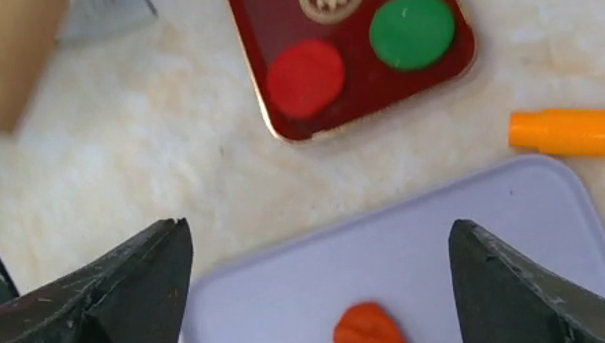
<question>If I'm looking through this camera, how far away is point [189, 248] (centimetres)? Just the number.</question>
<answer>15.8</answer>
<question>how far away is point [365, 118] from the camera in this shot
(Unit: centimetres) Just the number.</question>
<answer>43.9</answer>
<question>What is the distance between the camera and point [555, 311] (centimetres)? Just the number.</question>
<answer>8.6</answer>
<question>I'd like the distance from the camera to point [423, 7]. (Unit: centimetres) Just the number.</question>
<answer>43.3</answer>
